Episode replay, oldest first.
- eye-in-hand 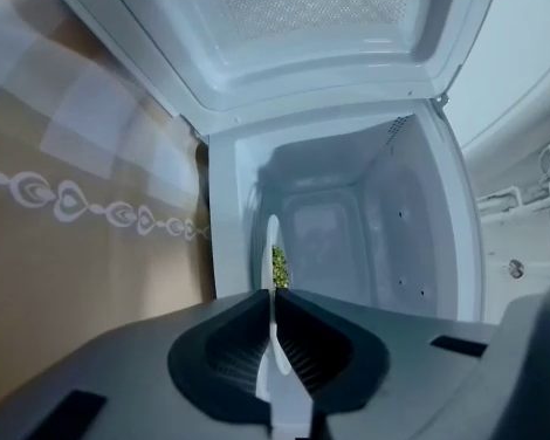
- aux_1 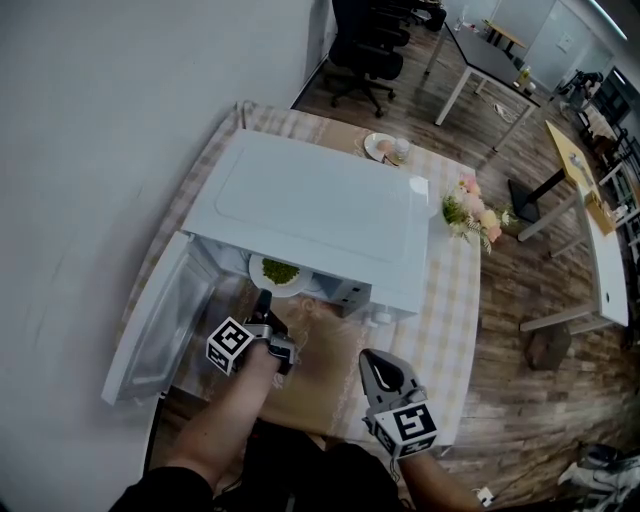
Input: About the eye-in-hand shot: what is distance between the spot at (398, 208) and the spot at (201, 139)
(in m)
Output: 0.265 metres
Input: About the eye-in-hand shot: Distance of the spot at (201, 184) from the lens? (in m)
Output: 0.168 metres
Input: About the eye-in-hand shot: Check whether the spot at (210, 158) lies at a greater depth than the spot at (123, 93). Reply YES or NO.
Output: YES
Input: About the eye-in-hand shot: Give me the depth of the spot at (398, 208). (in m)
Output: 0.224 metres
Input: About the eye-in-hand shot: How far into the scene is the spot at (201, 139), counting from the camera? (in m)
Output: 0.150 metres
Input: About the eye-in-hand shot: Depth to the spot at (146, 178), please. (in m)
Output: 0.103 metres
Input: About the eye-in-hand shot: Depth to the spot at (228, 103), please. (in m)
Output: 0.117 metres
